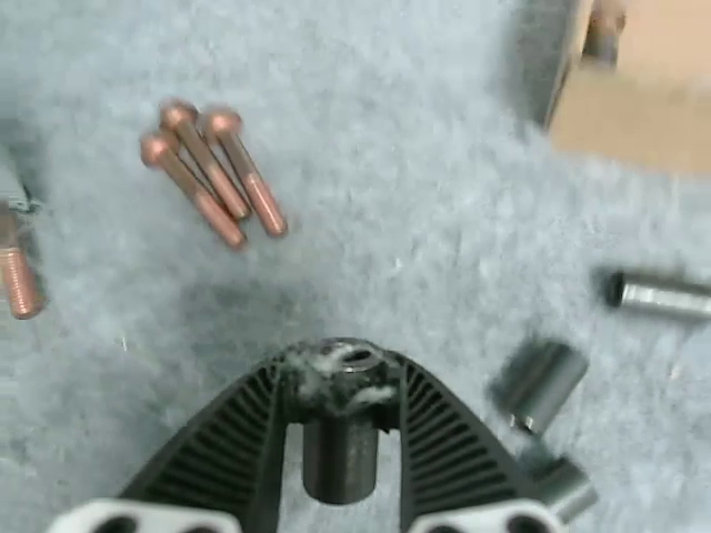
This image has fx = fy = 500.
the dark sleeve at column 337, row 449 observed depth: 112 mm
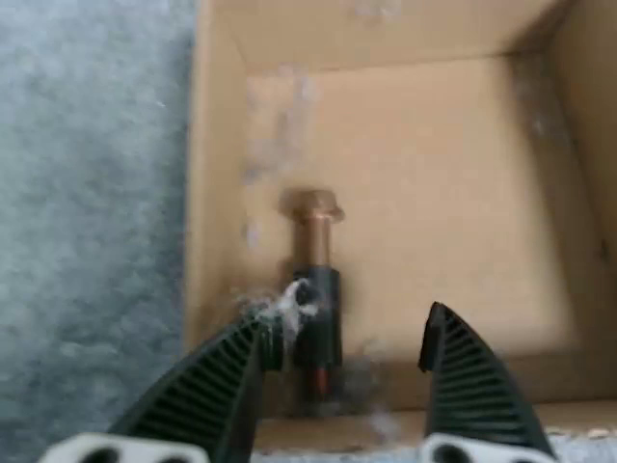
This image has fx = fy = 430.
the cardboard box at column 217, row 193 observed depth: 154 mm
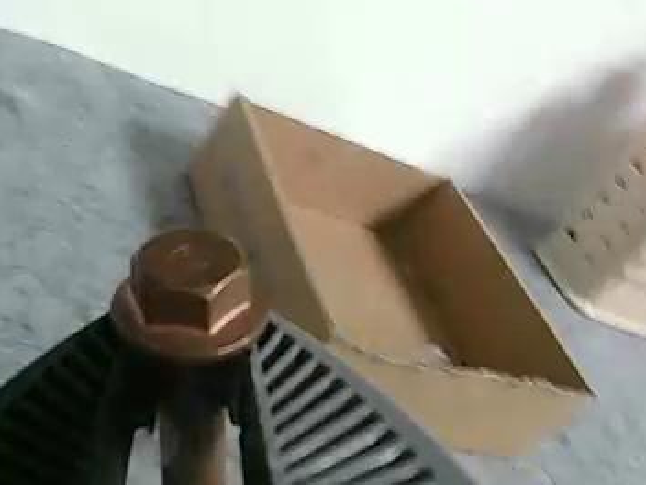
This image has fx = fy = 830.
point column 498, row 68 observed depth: 604 mm
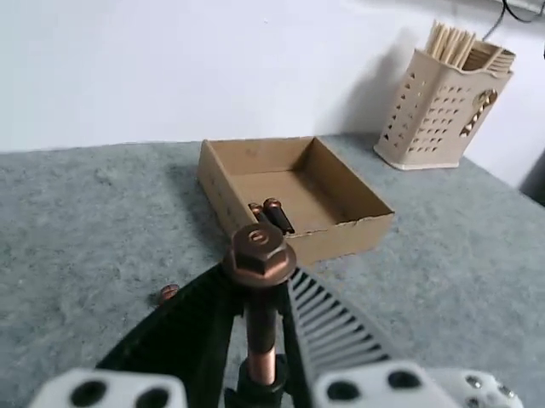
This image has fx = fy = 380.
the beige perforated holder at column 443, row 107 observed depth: 571 mm
